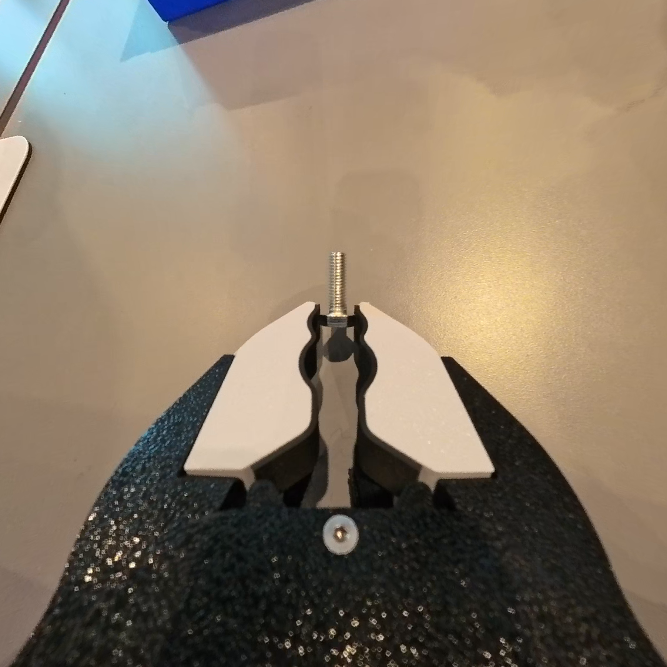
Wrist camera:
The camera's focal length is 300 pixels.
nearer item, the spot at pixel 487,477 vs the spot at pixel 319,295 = spot at pixel 487,477
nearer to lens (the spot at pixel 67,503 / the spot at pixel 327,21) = spot at pixel 67,503
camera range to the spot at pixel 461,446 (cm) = 6.8
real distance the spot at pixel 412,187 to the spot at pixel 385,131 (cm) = 4.6
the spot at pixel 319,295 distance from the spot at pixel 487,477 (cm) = 11.5
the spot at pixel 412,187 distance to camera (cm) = 16.0
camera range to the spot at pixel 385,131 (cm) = 17.6
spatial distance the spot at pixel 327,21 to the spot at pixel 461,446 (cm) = 30.0
